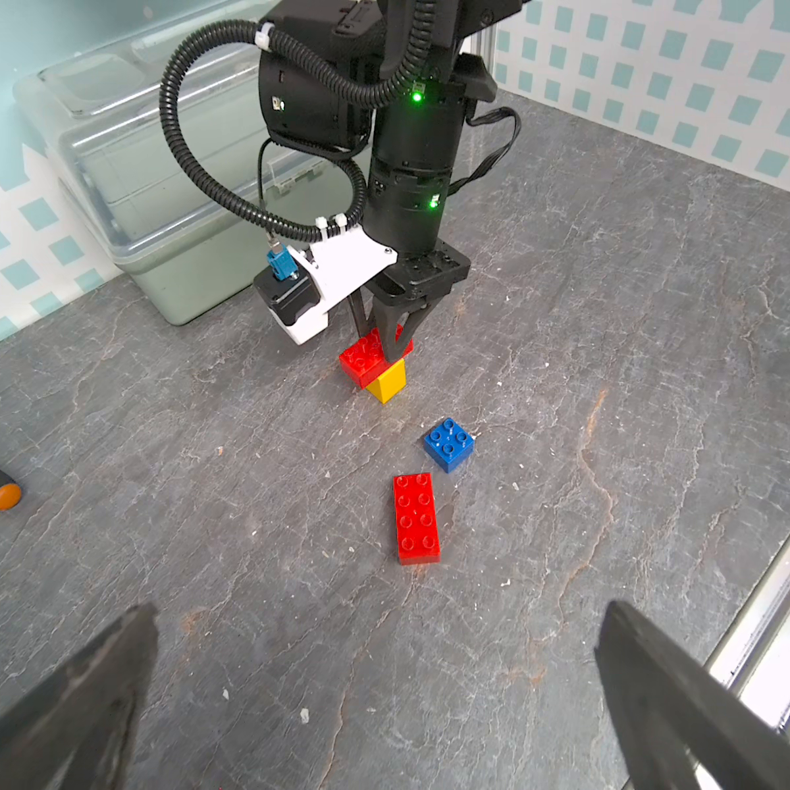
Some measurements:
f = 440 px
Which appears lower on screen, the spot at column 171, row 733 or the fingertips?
the spot at column 171, row 733
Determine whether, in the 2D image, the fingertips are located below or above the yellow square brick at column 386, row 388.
below
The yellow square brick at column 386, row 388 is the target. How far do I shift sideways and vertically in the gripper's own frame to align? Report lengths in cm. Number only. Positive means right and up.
[1.2, -10.6]
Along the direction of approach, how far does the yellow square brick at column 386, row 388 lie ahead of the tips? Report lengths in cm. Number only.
31.0
